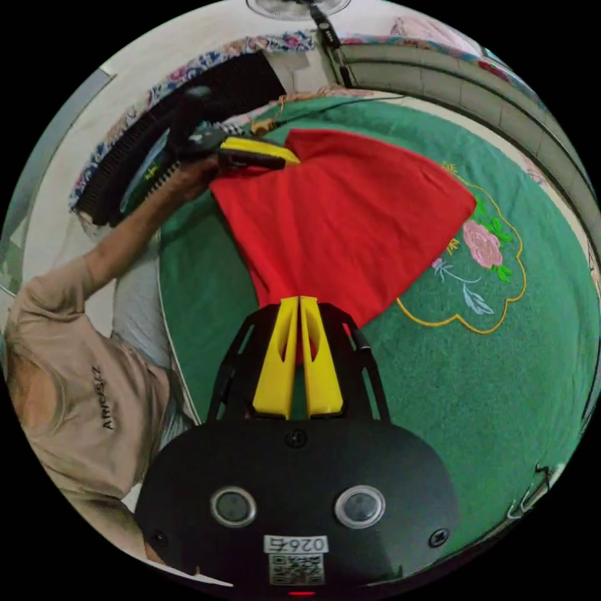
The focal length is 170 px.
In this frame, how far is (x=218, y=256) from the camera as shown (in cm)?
27.3

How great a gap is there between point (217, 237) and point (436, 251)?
344 mm

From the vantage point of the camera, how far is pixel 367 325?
17.5 centimetres

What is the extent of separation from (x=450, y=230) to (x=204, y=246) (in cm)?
39.8

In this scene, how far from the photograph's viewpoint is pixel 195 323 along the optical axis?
0.250 metres

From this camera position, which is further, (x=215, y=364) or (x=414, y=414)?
(x=215, y=364)

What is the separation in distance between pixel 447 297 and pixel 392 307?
2.63 inches

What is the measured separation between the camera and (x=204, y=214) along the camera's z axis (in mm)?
339

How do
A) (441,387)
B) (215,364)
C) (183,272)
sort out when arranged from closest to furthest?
(441,387), (215,364), (183,272)

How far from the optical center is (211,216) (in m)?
0.323

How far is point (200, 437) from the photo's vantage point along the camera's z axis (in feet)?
0.136

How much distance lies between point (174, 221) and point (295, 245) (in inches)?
17.53

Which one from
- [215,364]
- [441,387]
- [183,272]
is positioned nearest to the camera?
[441,387]

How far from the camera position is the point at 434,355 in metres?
0.143

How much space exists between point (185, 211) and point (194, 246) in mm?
190

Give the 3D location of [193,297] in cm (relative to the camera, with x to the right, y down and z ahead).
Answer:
(-18.8, -1.2, 26.9)

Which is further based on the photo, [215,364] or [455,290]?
[215,364]

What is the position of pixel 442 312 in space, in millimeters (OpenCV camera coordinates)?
(151, 9, 150)

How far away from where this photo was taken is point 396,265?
0.173m

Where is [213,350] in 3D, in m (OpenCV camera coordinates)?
(-0.124, 0.065, 0.223)

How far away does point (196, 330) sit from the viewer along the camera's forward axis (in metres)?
0.244

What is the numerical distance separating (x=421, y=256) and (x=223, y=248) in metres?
0.292
